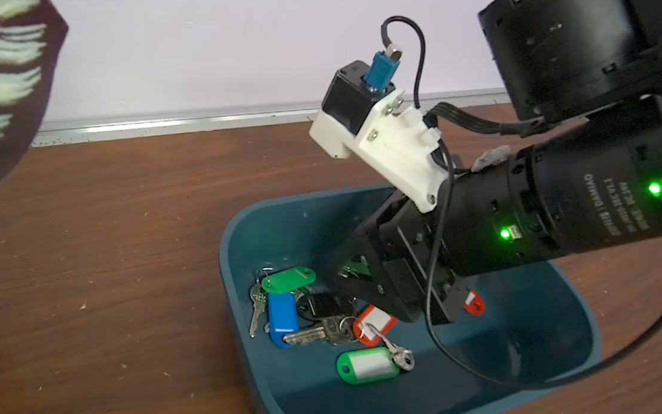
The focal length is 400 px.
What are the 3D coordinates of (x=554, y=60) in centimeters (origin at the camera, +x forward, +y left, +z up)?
(17.9, -8.5, 5.4)

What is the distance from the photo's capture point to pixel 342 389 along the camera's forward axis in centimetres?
28.5

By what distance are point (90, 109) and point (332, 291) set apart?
304 mm

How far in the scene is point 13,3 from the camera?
77 millimetres

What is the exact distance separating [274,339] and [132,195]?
0.575ft

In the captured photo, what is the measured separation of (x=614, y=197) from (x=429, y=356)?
0.181m

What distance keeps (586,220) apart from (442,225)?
0.062 m

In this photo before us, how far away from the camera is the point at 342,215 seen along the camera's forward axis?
0.342 metres

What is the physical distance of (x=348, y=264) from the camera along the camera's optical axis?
0.294 m

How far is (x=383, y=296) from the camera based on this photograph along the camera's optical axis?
27.5cm

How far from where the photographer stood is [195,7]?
0.370 meters

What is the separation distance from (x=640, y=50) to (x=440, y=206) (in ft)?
0.327

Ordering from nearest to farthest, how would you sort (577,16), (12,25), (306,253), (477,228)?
(12,25)
(577,16)
(477,228)
(306,253)

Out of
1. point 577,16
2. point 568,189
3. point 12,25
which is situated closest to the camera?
point 12,25

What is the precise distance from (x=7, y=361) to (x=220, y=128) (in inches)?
11.10

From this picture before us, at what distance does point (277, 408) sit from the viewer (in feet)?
0.664

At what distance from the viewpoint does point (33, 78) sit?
0.084m

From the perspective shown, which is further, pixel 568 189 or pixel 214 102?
pixel 214 102

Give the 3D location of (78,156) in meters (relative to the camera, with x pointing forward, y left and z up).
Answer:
(0.343, 0.238, 0.044)

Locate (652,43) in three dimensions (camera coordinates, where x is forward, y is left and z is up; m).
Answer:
(0.169, -0.112, 0.055)

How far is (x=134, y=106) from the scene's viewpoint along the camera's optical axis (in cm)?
40.8

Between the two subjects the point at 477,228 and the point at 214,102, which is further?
the point at 214,102

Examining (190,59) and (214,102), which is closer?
(190,59)
